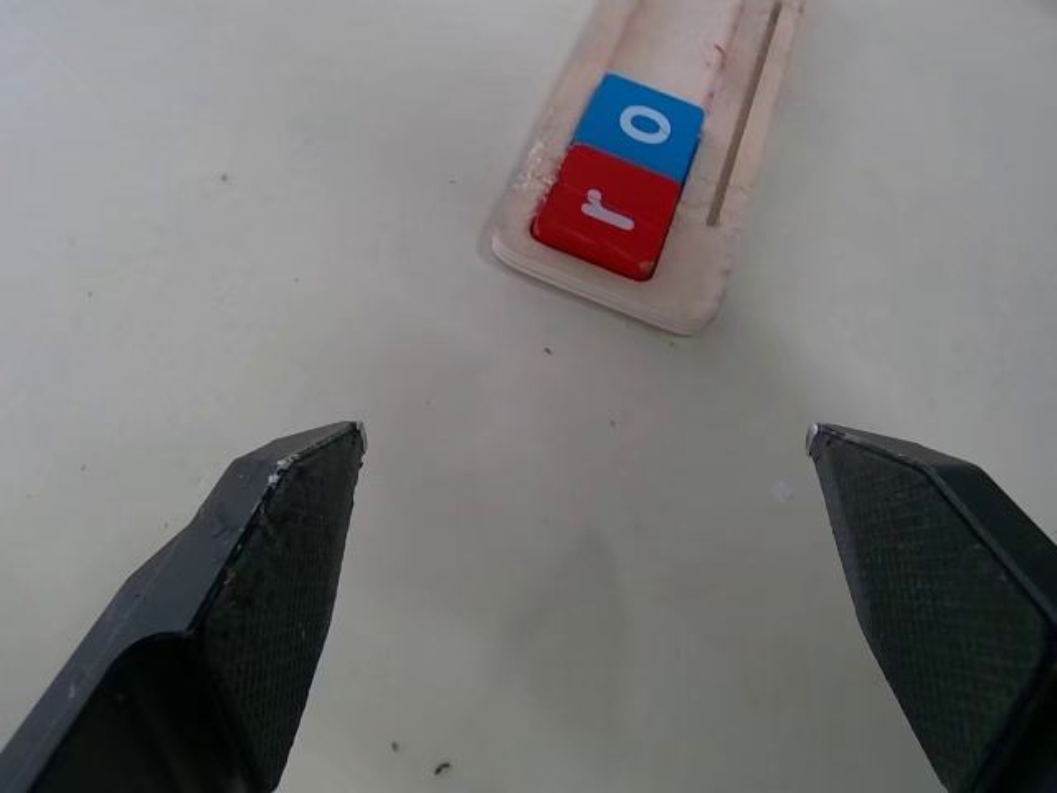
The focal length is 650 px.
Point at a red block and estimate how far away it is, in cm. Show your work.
Position in the image: (606, 213)
Edges: (550, 190), (666, 234)
Span in the image = √((666 − 550)² + (234 − 190)²) = 124 px
Physical span ≈ 3.1 cm
Depth = focal length × physical span ÷ span in the image = 650 × 3.1 ÷ 124 = 16.2 cm
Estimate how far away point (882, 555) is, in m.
0.082
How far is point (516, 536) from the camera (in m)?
0.131
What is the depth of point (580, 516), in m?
0.135
